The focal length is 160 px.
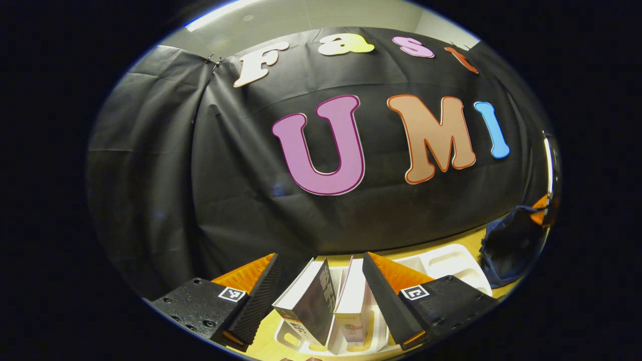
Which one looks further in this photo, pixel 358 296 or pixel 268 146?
pixel 268 146

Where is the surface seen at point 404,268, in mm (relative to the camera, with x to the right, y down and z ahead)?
(63, 74, 95)

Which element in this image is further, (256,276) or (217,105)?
(217,105)

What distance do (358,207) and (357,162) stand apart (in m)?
0.176

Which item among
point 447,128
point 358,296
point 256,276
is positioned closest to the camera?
point 256,276

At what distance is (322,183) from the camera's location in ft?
1.618

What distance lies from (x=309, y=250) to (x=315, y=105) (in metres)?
0.627

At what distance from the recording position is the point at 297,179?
51.9 cm

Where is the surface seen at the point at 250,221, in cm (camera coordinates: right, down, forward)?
(-26.2, 15.7, 53.4)

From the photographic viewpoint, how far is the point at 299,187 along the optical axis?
1.736 feet

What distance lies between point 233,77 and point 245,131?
0.373 m

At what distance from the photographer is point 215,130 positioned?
1.539 ft

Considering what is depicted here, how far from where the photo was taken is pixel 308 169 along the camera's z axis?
49.8cm

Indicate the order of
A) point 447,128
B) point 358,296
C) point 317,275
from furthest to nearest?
point 447,128 → point 317,275 → point 358,296

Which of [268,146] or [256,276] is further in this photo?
[268,146]

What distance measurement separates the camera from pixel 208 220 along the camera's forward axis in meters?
0.465

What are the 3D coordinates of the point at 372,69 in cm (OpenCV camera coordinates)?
(17.6, -44.8, 40.0)

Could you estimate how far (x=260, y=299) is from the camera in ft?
0.232

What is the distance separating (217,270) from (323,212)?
1.565ft

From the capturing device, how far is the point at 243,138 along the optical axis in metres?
0.507

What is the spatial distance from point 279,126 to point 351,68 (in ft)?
1.145

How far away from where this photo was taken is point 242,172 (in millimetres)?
523

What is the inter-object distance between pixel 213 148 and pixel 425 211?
30.60 inches
